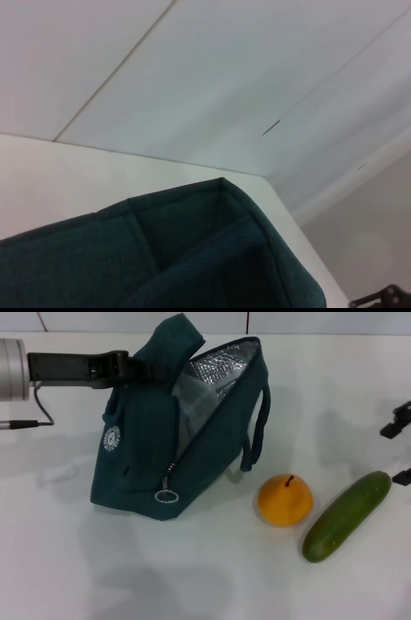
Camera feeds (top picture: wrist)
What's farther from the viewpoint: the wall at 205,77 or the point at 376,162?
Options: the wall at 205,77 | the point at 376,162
the point at 376,162
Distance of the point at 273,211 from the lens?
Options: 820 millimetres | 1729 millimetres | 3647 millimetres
820 millimetres
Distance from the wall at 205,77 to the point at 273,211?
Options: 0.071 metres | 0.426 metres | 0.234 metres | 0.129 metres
0.426 metres
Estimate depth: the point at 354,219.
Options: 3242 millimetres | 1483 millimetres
1483 millimetres
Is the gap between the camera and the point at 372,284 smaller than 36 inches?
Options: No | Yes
No
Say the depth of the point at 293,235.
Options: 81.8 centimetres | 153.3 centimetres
81.8 centimetres
